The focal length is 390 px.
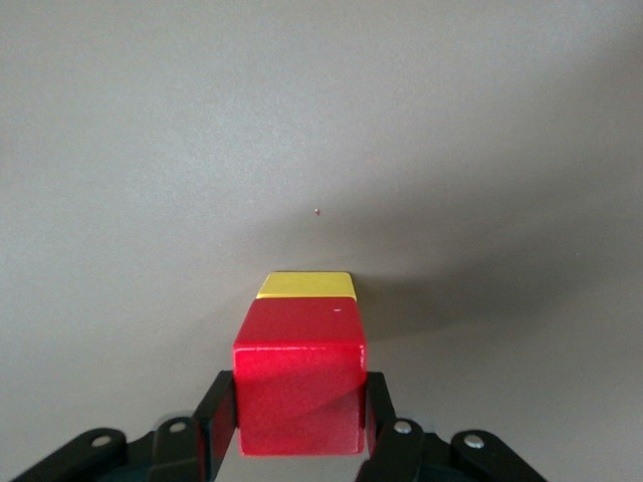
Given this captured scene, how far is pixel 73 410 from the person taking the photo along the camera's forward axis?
9.93 inches

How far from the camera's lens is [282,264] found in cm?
23.6

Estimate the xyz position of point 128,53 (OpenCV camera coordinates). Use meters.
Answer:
(-0.110, -0.107, 0.215)

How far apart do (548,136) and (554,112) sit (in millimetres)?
13

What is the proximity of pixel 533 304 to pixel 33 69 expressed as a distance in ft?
1.064

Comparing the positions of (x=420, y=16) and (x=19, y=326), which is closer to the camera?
(x=420, y=16)

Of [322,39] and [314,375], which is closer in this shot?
[314,375]

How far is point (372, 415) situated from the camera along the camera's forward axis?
128mm

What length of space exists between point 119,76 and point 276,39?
0.300 ft

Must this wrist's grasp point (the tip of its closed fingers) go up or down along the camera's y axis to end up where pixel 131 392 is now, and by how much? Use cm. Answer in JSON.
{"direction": "down", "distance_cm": 3.3}

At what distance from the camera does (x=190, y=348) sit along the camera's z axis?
9.65 inches

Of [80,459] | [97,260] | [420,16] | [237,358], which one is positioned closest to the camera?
[80,459]

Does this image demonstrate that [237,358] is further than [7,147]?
No

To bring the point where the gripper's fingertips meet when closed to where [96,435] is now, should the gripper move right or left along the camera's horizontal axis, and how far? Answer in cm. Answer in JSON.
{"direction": "left", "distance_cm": 5.2}

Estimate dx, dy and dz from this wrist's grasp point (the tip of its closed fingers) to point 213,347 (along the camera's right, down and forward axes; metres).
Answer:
(-0.060, 0.003, 0.081)

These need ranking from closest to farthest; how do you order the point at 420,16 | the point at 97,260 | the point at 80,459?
the point at 80,459 → the point at 420,16 → the point at 97,260

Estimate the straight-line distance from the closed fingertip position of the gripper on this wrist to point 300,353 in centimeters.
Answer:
2.8

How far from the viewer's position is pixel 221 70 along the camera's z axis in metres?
0.217

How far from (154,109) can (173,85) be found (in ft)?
0.058

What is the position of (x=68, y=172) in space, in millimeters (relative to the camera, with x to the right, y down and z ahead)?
(-150, -43, 226)

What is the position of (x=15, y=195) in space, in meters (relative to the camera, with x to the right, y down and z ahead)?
(-0.183, -0.030, 0.229)

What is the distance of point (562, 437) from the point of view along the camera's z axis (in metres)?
0.257

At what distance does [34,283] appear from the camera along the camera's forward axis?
0.780 feet

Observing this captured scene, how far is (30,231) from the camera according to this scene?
23.2 cm

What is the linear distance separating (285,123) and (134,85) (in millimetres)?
88

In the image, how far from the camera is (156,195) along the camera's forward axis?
22.9 cm

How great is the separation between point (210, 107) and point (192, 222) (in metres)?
0.067
